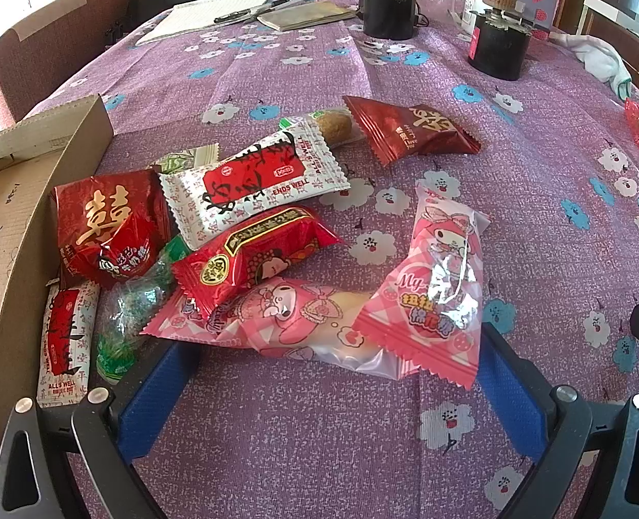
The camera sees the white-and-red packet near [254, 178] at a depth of thirteen centimetres.
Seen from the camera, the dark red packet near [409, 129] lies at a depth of fifteen centimetres.
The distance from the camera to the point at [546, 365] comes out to ten centimetres.
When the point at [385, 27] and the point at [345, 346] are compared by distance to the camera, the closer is the point at [345, 346].
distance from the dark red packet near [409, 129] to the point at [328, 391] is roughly thirteen centimetres
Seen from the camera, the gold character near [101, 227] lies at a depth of twelve centimetres.
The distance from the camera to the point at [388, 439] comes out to ten centimetres.
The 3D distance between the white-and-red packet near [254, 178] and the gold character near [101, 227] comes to seven centimetres.
